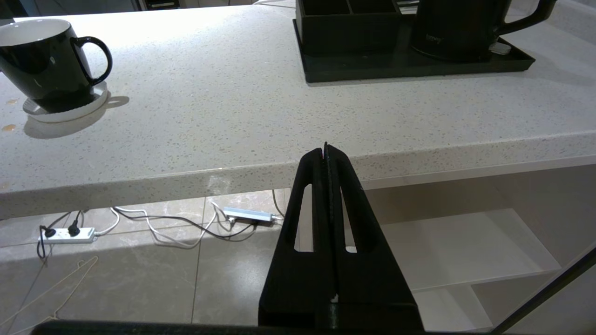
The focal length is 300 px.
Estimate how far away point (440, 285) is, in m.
0.605
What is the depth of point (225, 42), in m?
0.560
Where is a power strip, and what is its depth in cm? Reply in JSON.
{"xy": [85, 237], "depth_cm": 129.1}
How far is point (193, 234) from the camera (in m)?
1.297
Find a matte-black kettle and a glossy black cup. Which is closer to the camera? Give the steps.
Matte-black kettle: at (458, 28), depth ~ 44.3 cm
Glossy black cup: at (44, 65), depth ~ 34.1 cm
Comparison: 34.1 < 44.3
Answer: glossy black cup
